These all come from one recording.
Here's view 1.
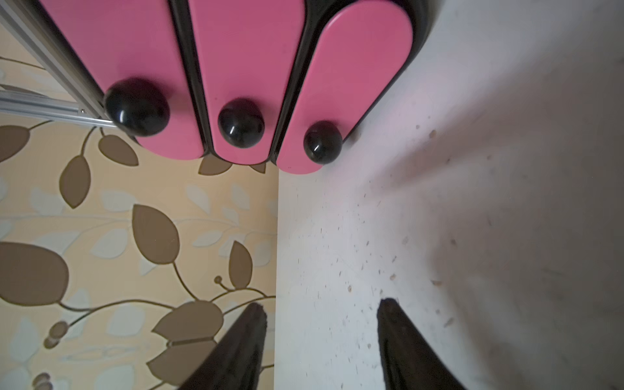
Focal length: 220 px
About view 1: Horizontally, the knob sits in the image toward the left.
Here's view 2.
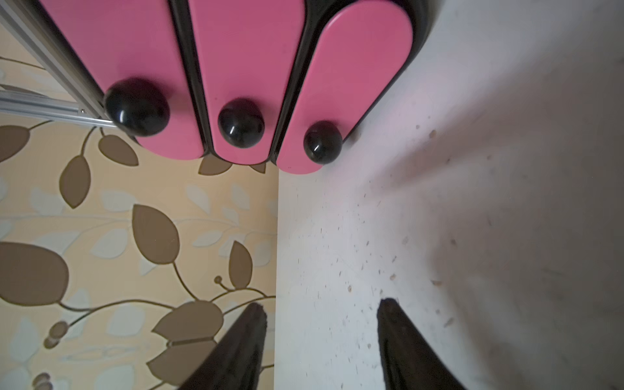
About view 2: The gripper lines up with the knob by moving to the left.
